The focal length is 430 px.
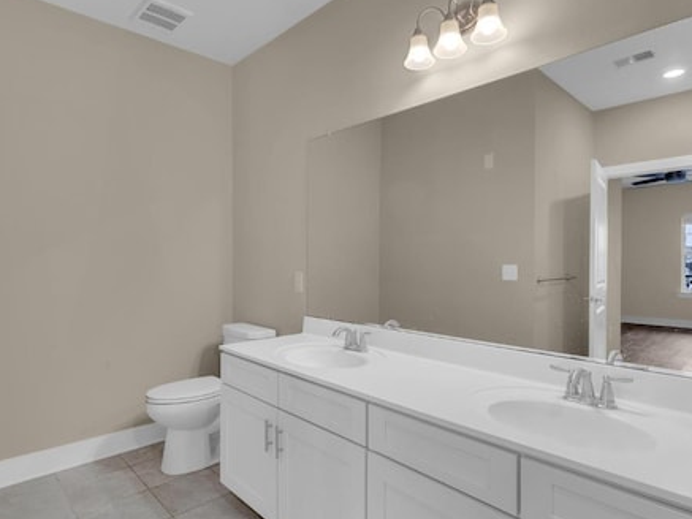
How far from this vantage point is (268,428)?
5.96ft

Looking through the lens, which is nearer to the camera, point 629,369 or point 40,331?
point 629,369

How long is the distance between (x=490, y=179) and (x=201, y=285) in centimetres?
223

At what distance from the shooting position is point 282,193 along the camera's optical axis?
2.83 metres

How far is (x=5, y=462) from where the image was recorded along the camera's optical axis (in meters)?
2.43

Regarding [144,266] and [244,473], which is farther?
[144,266]

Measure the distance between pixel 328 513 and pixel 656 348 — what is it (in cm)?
123

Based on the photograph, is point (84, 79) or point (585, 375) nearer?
point (585, 375)

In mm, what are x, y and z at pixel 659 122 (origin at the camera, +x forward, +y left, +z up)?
(1307, -983, 428)

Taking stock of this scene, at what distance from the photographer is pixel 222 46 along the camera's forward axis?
3024 mm

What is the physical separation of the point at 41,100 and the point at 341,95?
1.72 metres

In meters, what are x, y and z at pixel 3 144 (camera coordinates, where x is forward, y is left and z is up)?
(2.44, 1.86, 0.62)

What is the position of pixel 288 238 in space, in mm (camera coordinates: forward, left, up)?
(2782, 360, 137)

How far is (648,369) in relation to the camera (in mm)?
1268

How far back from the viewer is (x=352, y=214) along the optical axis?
7.91ft

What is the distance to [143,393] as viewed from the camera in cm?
290

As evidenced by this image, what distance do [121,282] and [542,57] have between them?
2.65 meters

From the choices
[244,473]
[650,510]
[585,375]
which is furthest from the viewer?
[244,473]

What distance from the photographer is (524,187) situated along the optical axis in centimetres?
165

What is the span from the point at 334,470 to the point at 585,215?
1.26 meters

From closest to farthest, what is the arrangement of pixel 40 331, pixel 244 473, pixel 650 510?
pixel 650 510
pixel 244 473
pixel 40 331

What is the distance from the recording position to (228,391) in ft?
6.96

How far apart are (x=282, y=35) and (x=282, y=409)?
232 cm
